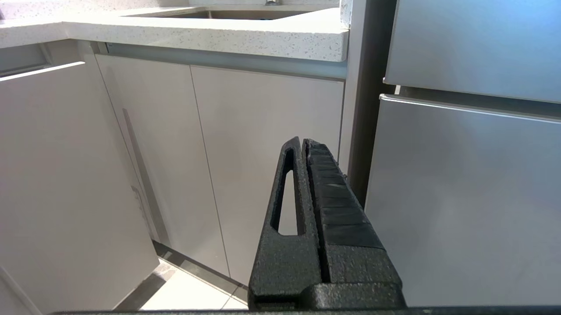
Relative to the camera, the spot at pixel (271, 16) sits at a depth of 97.0 centimetres.
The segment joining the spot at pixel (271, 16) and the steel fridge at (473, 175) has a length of 87.3 centimetres.
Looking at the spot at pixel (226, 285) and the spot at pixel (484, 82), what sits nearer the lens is the spot at pixel (484, 82).
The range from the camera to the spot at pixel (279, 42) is 41.8 centimetres.
